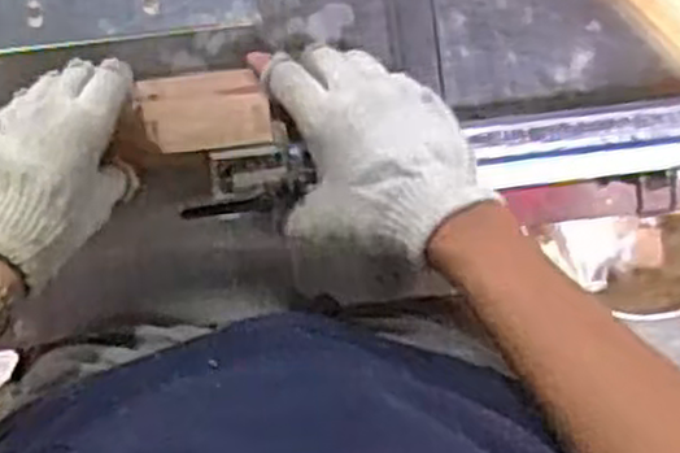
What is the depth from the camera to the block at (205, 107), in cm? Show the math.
Edge pixels: (119, 126), (271, 110)
Actual span across the line of sight ≈ 9.7 cm
Apparent span = √((271 - 119)² + (126 - 110)²) = 153 px
Focal length ≈ 980 px
Depth = focal length · actual span / apparent span = 980 · 9.7 / 153 = 62.1 cm
